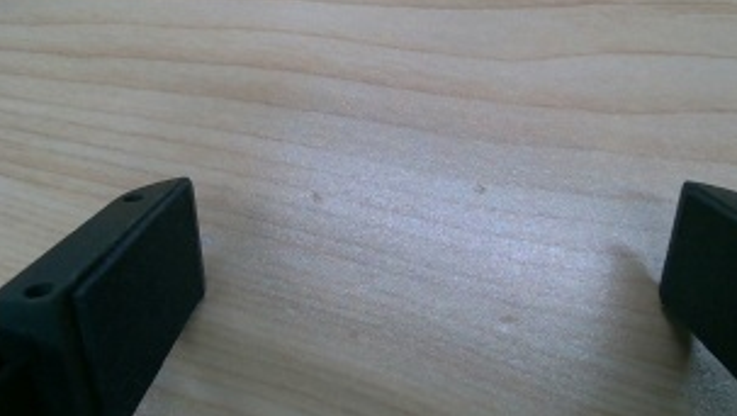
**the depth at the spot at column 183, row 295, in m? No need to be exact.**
0.08

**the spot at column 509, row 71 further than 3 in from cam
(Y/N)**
Y

